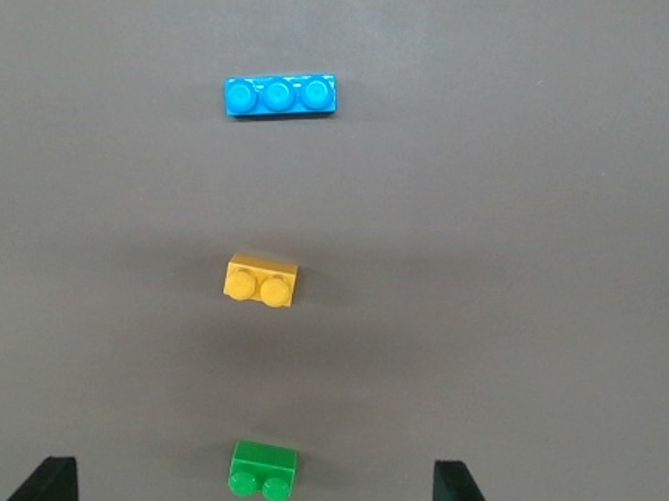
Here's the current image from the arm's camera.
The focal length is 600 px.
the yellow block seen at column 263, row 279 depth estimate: 21.4 inches
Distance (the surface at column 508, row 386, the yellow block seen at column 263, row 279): 10.7 inches
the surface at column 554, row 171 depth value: 22.3 inches
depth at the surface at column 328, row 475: 24.7 inches
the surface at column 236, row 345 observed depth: 23.4 inches
